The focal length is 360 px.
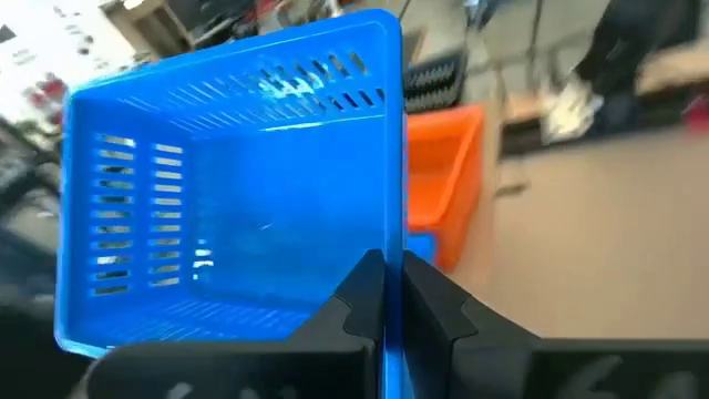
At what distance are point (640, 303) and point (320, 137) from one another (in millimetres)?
332

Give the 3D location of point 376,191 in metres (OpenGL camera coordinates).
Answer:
(0.009, 0.006, -0.167)

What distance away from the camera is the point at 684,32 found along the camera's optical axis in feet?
1.208

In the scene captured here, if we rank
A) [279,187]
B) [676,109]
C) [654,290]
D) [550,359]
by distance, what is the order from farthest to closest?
1. [676,109]
2. [654,290]
3. [279,187]
4. [550,359]

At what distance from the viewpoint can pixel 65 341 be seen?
15.5cm

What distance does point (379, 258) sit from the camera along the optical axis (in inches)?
3.85

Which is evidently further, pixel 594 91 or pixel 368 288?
pixel 594 91

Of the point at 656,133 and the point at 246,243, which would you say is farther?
the point at 656,133

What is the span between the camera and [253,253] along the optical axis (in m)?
0.192

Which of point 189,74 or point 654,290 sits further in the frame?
point 654,290

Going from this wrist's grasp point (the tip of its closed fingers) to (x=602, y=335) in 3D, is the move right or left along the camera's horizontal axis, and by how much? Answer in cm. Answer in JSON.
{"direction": "right", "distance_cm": 20.4}

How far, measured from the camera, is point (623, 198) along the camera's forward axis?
40.4 cm

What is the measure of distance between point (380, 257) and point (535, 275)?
34.6 cm

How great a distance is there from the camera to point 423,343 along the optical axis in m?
0.073

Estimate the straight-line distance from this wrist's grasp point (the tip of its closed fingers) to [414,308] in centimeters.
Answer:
3.1

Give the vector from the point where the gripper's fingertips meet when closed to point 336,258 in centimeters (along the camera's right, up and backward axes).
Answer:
(-2.0, -0.8, -6.3)

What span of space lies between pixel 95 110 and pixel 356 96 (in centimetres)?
12.8

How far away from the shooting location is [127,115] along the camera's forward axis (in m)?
0.185

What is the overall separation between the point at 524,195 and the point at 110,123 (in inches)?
17.68

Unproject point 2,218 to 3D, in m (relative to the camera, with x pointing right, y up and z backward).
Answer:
(-2.113, -0.094, -2.117)

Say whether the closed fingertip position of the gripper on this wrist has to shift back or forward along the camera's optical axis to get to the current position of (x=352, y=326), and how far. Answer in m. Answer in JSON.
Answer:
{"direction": "back", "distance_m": 0.048}

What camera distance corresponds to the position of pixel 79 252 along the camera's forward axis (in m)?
0.166

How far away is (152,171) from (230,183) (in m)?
0.043

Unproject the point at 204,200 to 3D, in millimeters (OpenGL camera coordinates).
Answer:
(-89, 2, -207)

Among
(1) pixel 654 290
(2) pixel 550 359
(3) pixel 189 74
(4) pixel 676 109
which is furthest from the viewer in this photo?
(4) pixel 676 109

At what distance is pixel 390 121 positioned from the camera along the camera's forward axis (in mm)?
102
